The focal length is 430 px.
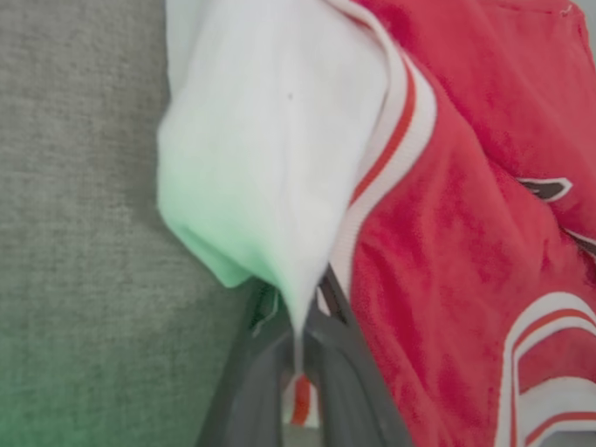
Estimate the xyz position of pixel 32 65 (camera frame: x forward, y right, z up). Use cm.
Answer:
(9.5, -6.1, 3.6)

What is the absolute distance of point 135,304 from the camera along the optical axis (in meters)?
0.096

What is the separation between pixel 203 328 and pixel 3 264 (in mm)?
44

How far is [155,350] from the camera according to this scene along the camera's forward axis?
9.7 cm

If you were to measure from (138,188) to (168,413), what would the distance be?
0.051 metres

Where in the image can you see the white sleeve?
[265, 111]

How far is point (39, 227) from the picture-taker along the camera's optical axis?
9.0 centimetres

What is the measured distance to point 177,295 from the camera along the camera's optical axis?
10.1cm

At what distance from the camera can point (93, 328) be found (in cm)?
9.1

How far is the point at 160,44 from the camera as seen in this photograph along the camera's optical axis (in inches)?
4.47

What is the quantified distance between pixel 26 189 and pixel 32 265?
16 mm

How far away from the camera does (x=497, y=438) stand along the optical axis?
0.148 metres

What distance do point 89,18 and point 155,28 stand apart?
17 millimetres

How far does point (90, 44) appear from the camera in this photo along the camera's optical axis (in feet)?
0.339

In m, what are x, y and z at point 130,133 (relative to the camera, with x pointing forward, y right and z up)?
(0.103, -0.041, 0.022)
